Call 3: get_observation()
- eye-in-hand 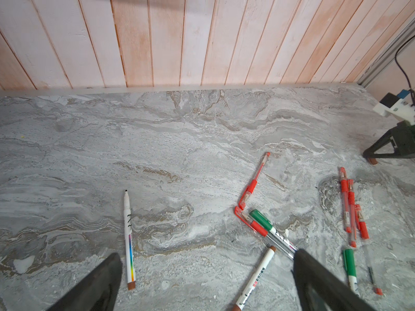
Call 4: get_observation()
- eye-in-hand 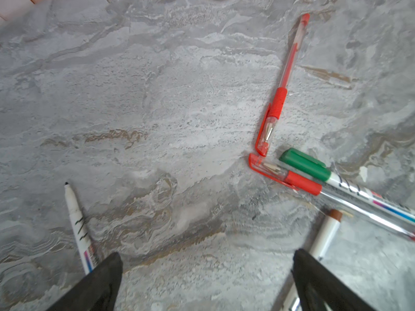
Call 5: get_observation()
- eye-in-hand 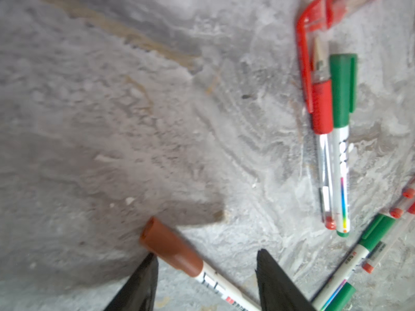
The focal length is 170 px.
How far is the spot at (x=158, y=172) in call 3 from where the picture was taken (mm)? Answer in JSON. {"estimate_mm": 322}
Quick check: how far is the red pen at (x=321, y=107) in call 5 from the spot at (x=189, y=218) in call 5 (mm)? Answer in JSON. {"estimate_mm": 98}
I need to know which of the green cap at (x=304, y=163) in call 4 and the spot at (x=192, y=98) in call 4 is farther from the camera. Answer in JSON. {"estimate": "spot at (x=192, y=98) in call 4"}
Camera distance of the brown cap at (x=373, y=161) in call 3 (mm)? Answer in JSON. {"estimate_mm": 451}
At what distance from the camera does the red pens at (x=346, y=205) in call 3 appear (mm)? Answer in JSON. {"estimate_mm": 358}
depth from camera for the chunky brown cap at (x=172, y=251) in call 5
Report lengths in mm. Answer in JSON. {"estimate_mm": 90}
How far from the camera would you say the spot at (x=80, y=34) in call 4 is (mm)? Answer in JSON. {"estimate_mm": 223}
